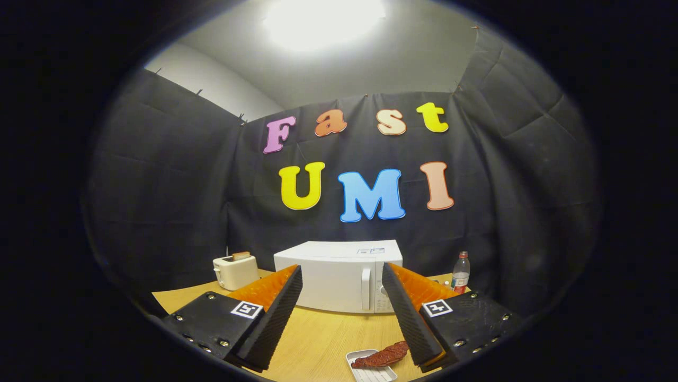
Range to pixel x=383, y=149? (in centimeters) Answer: about 95.8 centimeters
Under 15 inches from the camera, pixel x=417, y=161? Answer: no
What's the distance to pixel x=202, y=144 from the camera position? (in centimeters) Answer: about 88.2 centimeters
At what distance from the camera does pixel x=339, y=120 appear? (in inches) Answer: about 42.1 inches
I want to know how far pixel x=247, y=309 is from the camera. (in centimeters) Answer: about 6.2 centimeters
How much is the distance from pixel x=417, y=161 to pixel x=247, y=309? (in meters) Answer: about 1.007 meters
